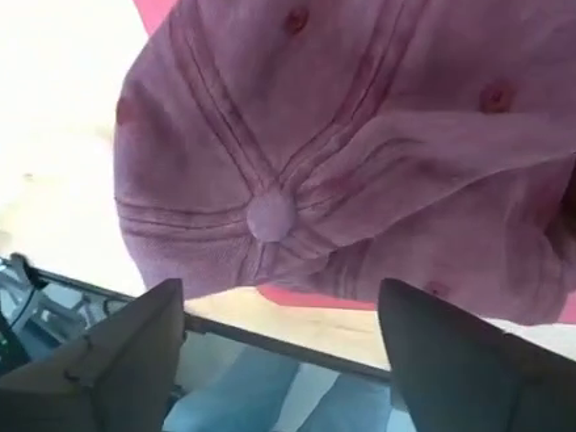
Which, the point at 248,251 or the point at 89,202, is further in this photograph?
the point at 89,202

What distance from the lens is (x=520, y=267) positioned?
0.563ft

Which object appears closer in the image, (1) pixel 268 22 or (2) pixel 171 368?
(2) pixel 171 368

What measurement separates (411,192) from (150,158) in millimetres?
80

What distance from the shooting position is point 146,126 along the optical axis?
0.421 ft

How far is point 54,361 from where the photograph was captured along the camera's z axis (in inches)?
2.33

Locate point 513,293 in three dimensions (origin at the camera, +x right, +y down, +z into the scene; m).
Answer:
(0.087, 0.030, 0.173)

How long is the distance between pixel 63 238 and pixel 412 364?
1.561 ft

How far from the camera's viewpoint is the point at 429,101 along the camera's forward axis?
122 mm

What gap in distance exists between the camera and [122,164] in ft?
0.43

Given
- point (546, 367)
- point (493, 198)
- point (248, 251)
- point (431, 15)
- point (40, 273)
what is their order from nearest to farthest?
1. point (546, 367)
2. point (431, 15)
3. point (248, 251)
4. point (493, 198)
5. point (40, 273)

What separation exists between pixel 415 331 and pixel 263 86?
7.8 centimetres

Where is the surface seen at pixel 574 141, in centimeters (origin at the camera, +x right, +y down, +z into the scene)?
(7.4, -1.9, 11.8)

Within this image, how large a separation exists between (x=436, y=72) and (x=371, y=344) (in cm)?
28.3

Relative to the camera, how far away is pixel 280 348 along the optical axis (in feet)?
1.35

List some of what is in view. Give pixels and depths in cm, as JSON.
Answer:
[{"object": "maroon hat", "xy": [353, 143], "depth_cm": 12.5}]

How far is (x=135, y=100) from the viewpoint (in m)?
0.13

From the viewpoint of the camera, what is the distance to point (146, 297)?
8.8 cm
